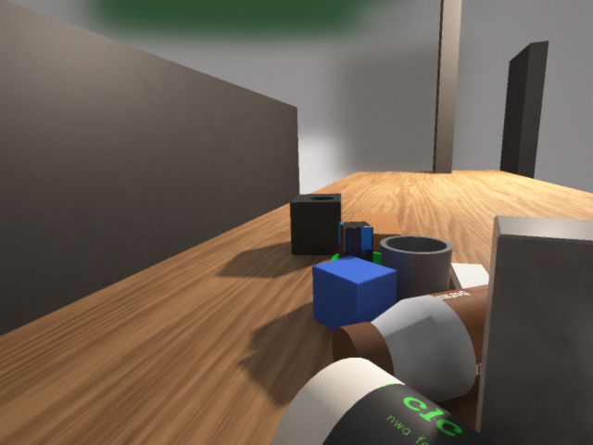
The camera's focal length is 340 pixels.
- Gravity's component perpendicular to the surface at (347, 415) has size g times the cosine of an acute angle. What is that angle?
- 23°.
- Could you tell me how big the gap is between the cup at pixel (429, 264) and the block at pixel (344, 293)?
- 1.9cm.
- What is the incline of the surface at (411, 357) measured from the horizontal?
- 64°.
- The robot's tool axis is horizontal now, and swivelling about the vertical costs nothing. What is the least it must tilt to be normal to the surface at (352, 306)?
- 0°.
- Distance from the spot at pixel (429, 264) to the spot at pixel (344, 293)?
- 6.5cm.
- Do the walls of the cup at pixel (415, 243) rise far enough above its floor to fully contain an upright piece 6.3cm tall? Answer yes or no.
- No.
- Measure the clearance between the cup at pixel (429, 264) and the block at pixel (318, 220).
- 9.1cm.
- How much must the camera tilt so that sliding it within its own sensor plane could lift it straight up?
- 12°.
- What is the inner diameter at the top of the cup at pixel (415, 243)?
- 4.1cm.
